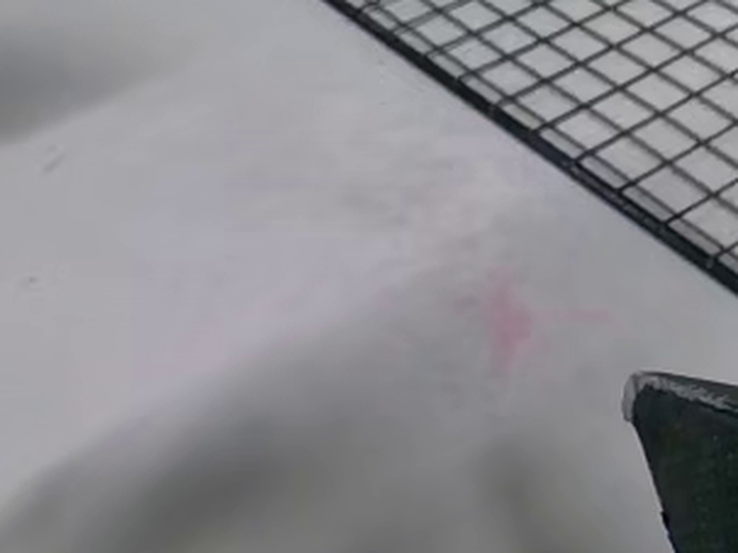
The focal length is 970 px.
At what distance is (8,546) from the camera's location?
14.4cm

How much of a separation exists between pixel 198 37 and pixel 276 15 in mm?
23

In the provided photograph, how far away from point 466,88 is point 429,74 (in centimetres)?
1.0

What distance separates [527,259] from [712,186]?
0.049m

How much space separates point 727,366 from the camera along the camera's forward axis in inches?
7.41

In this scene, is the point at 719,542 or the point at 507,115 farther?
the point at 507,115

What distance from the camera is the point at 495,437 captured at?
171 mm

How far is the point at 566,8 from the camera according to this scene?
0.891 ft

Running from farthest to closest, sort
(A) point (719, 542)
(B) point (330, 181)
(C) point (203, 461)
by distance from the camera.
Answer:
(B) point (330, 181), (C) point (203, 461), (A) point (719, 542)

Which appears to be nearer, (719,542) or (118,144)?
(719,542)

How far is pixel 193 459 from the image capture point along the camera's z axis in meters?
0.161

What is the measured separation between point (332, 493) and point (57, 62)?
14.1 centimetres

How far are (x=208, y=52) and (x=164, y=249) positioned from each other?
0.071 meters

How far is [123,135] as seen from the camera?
0.222 meters

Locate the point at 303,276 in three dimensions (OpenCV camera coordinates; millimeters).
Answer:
(-14, 0, 196)

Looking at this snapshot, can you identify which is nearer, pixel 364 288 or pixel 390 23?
pixel 364 288

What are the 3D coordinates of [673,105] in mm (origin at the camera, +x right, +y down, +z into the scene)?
(70, -39, 243)

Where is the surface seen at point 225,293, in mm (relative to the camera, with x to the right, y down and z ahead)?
(-29, 3, 190)

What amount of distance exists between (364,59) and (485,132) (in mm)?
39

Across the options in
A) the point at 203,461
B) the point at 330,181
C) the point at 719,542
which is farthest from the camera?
the point at 330,181

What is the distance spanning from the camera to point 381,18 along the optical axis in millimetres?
263

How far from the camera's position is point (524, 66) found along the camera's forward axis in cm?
25.0

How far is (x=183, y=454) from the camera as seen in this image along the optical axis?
16.1 centimetres
